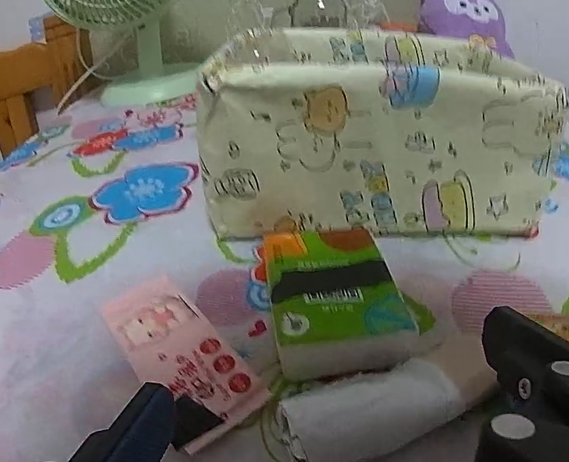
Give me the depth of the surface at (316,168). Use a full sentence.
Seen from the camera, the surface at (316,168) lies at a depth of 209 millimeters.

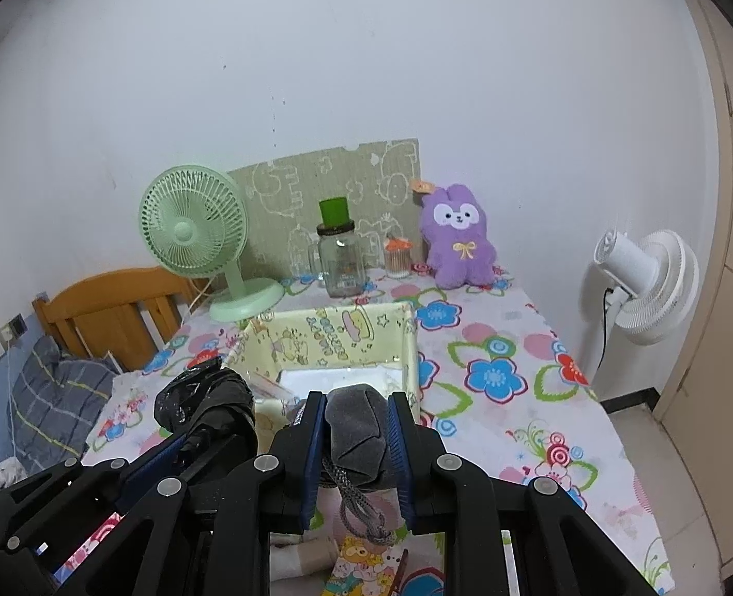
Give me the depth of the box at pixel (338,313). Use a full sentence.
Seen from the camera, the box at pixel (338,313) lies at a depth of 377 millimeters.

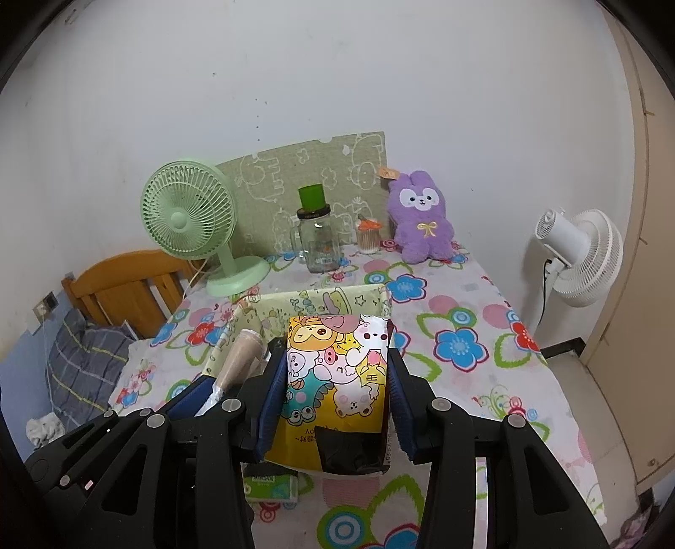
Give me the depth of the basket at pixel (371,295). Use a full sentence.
Seen from the camera, the basket at pixel (371,295) lies at a depth of 328 millimeters.

